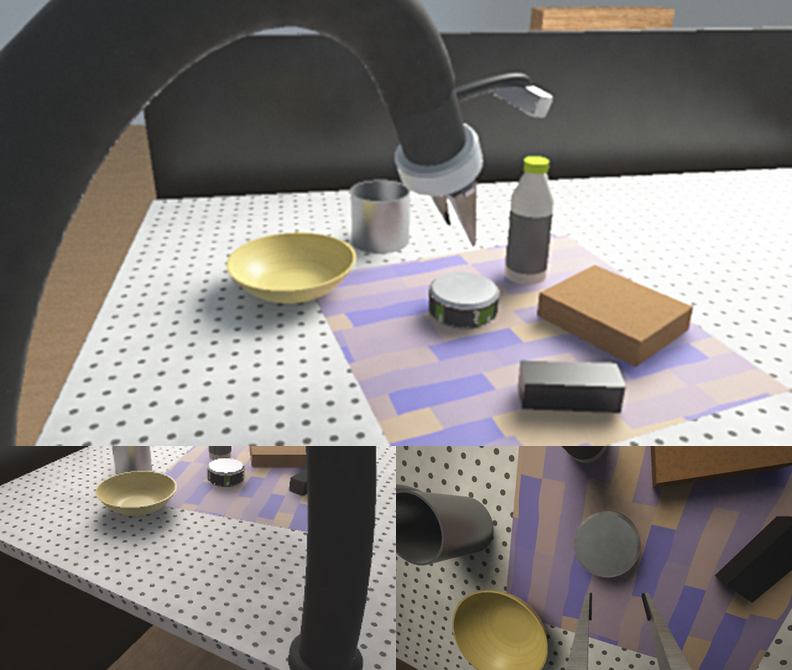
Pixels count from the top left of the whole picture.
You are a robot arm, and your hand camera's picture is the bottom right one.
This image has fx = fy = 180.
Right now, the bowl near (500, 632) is 28.2 centimetres from the gripper tips.
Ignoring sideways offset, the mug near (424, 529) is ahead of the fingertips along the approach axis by 13.6 centimetres.
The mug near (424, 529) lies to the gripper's left.
